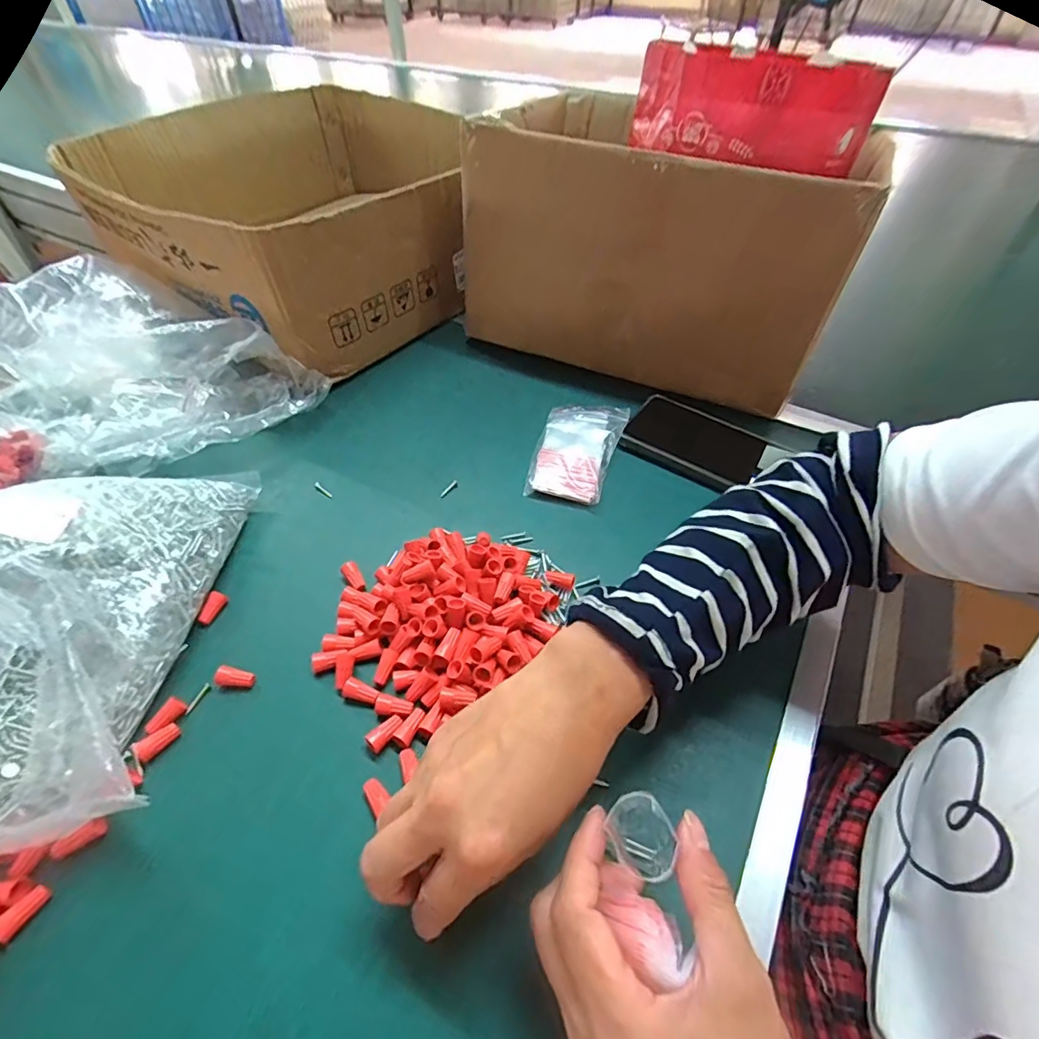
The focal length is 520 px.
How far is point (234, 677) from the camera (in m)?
0.328
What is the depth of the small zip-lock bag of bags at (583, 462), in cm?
46.7
